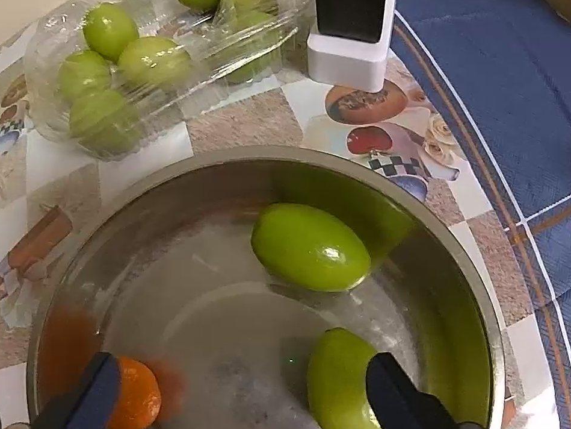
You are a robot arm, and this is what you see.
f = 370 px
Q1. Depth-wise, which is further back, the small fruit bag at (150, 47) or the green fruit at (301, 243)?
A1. The small fruit bag.

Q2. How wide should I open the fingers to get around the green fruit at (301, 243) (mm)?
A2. 35 millimetres.

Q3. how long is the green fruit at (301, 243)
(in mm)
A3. 56 millimetres.

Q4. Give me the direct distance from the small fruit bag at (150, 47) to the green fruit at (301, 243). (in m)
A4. 0.161 metres.

